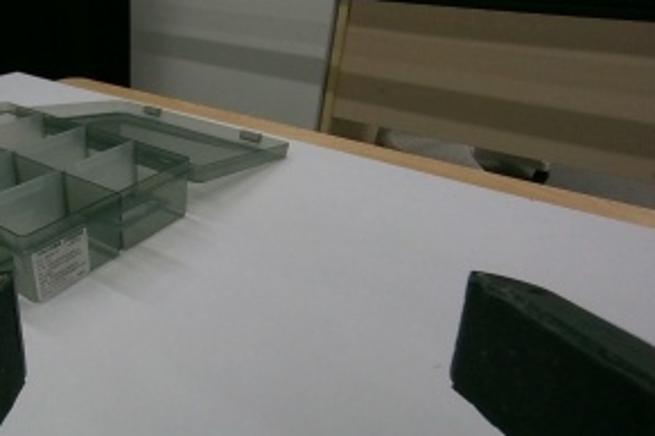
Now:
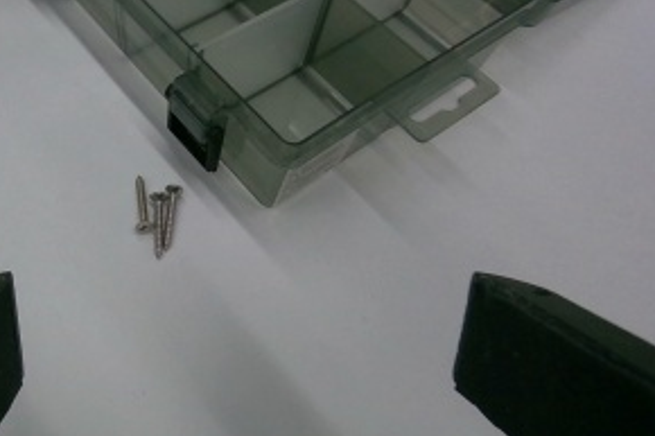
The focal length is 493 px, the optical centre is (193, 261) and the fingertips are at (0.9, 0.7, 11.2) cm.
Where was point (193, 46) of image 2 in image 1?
out of view
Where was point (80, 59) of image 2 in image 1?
out of view
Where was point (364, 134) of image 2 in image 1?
[99, 247]
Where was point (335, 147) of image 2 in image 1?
[73, 250]
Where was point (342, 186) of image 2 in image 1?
[95, 284]
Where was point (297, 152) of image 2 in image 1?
[30, 242]
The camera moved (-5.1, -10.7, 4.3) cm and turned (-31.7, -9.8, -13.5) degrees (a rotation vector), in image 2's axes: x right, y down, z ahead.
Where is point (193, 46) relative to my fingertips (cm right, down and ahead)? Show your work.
In image 1: out of view, so can't triangulate
Estimated depth: about 16.0 cm
Right of the camera = (x - centre x) * depth / focal length = (193 - 193) * 16.0 / 493 = 0.0 cm
Down from the camera = (y - centre y) * depth / focal length = (46 - 261) * 16.0 / 493 = -7.0 cm
Offset = (right, down, depth) - fingertips = (0.0, -7.0, 16.0) - (0.9, 0.7, 11.2) = (-0.9, -7.7, 4.8) cm
Between the fingers? no
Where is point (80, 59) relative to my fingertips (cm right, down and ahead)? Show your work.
In image 1: out of view, so can't triangulate
Estimated depth: about 21.1 cm
Right of the camera = (x - centre x) * depth / focal length = (80 - 193) * 21.1 / 493 = -4.8 cm
Down from the camera = (y - centre y) * depth / focal length = (59 - 261) * 21.1 / 493 = -8.6 cm
Offset = (right, down, depth) - fingertips = (-4.8, -8.6, 21.1) - (0.9, 0.7, 11.2) = (-5.7, -9.3, 9.9) cm
Between the fingers? no
